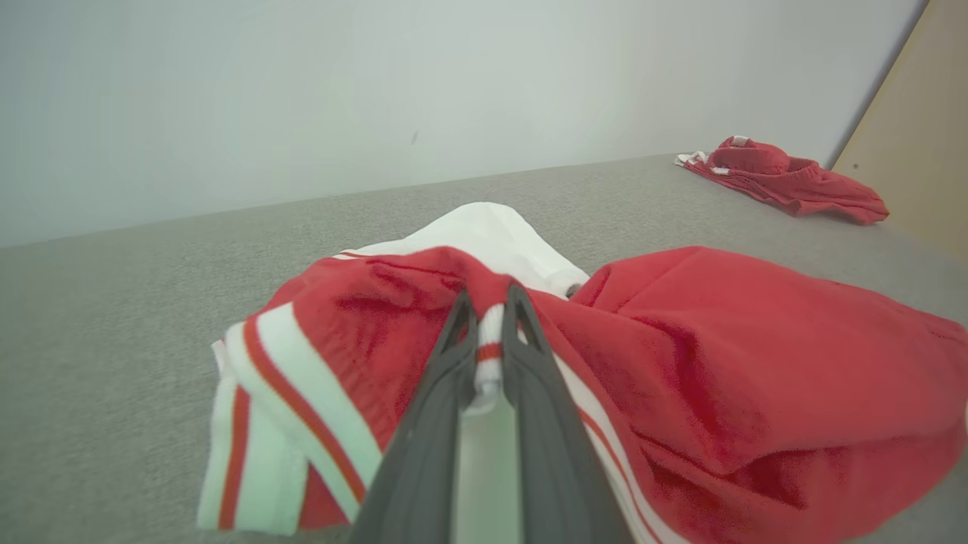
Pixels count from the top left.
**Question:** How far away from the viewer does the garment near (x=784, y=180) sit? Tell me briefly.
**Answer:** The camera is 37.2 cm from the garment near (x=784, y=180).

